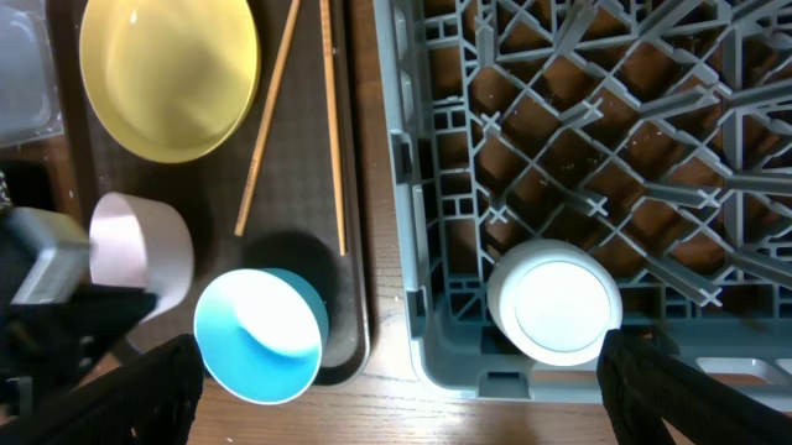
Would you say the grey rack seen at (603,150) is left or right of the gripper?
right
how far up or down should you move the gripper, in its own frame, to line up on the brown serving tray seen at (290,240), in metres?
down 0.097 m
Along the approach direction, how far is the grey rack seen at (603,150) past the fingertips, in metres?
about 0.206 m
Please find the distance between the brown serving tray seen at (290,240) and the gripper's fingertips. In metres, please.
about 0.285 m
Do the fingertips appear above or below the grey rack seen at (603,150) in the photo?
below
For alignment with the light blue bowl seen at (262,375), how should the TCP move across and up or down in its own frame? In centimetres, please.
left 11.7 cm and down 20.5 cm
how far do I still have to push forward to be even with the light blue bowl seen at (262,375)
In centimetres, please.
about 19.6 cm
